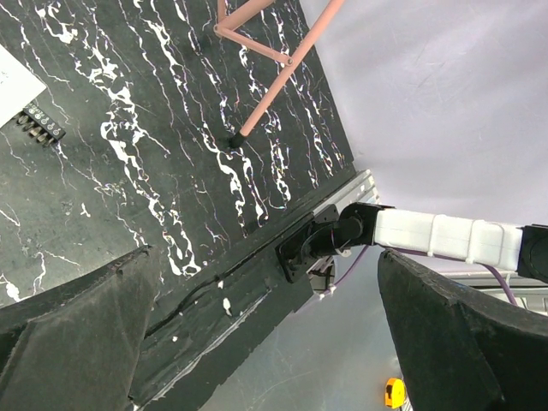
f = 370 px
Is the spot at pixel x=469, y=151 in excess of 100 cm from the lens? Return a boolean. False
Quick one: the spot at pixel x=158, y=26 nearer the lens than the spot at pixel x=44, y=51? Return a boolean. False
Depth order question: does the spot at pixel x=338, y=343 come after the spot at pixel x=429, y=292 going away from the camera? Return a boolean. True
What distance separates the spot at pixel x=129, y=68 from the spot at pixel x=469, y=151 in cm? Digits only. 63.9
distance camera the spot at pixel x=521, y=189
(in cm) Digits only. 71.5
